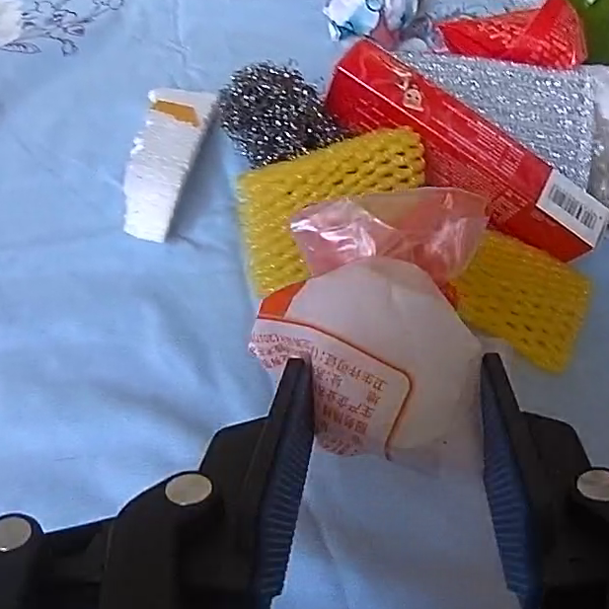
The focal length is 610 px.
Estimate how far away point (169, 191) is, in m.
0.23
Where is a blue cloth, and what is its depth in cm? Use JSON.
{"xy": [25, 356], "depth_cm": 18.1}
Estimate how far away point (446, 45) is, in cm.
32.1
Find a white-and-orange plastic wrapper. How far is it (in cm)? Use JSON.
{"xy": [392, 356], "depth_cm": 11.6}
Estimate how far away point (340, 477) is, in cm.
18.6
